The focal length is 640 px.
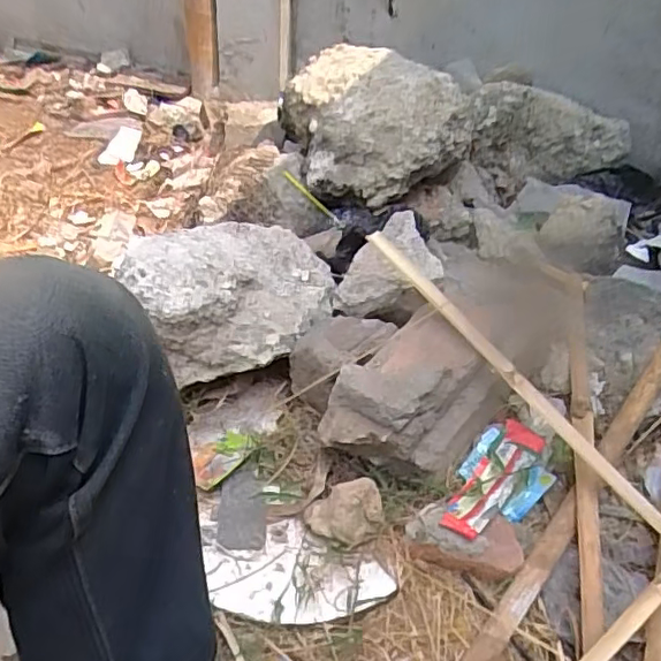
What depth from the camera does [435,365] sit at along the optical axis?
0.810 meters

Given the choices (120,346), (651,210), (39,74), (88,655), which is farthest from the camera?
(39,74)

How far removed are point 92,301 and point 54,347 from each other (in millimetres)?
33

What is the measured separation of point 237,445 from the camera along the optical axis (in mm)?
889

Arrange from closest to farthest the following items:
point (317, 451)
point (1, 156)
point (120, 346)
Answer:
point (120, 346), point (317, 451), point (1, 156)

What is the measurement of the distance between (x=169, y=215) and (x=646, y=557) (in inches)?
38.91

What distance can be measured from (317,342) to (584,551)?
41.5cm

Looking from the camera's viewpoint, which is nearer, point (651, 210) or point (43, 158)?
point (651, 210)

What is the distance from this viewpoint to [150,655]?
45.2 cm

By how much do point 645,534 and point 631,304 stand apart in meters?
0.384

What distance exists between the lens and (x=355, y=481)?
817 mm

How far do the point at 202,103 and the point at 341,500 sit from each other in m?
1.131

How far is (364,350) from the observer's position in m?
0.879

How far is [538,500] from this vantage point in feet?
2.751

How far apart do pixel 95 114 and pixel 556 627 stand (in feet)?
4.671

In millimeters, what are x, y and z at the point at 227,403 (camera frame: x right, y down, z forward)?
(-153, 109, 955)

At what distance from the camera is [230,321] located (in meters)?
0.876

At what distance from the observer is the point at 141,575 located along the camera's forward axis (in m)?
0.420

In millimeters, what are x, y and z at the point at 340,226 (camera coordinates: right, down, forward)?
(18, -187, 1155)

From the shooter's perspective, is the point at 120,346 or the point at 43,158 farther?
the point at 43,158

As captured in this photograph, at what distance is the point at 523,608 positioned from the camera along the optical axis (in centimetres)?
72.2

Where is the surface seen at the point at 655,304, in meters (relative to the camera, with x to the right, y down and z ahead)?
(0.522, -0.042, 1.032)
